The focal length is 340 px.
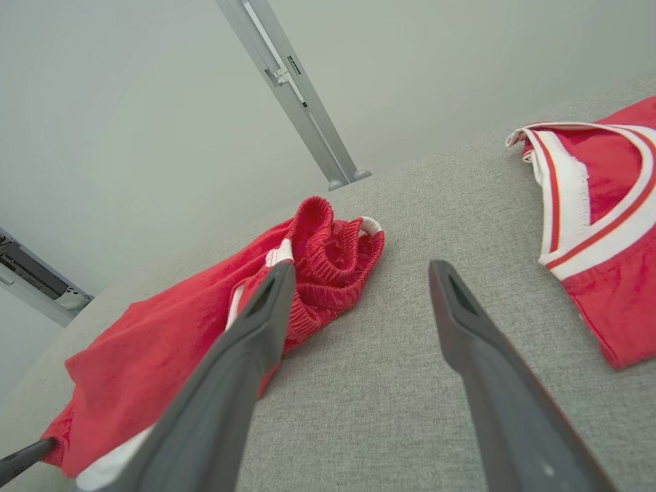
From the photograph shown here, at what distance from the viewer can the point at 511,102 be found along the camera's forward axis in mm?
613

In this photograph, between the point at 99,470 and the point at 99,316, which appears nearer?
the point at 99,470

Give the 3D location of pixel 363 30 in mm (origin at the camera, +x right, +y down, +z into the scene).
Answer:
(64, -382, 586)

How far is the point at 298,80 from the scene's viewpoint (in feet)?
2.169

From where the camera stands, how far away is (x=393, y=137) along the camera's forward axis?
2.293 ft

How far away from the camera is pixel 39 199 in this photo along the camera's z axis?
963 millimetres

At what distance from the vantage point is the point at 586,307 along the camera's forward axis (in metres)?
0.148

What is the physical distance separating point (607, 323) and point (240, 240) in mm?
393

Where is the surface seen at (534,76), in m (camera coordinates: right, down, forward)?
(0.373, -0.308, 0.579)

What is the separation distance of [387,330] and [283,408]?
0.264 ft

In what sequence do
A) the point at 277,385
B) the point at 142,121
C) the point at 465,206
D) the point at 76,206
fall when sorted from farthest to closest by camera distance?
1. the point at 76,206
2. the point at 142,121
3. the point at 465,206
4. the point at 277,385

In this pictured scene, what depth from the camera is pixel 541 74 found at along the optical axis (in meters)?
0.575

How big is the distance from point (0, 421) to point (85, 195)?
648mm

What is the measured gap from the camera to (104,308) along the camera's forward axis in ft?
1.793

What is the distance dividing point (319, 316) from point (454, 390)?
9.6 centimetres

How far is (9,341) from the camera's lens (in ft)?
2.789

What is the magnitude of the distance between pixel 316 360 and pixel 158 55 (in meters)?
0.715

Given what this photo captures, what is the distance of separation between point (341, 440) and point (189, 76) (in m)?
0.737

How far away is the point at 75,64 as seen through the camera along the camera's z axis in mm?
707

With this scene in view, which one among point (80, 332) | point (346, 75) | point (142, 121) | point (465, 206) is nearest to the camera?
point (465, 206)

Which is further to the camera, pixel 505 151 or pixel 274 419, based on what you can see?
pixel 505 151

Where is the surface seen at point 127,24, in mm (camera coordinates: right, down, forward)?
(-380, -420, 644)

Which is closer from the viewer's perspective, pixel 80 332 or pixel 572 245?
pixel 572 245
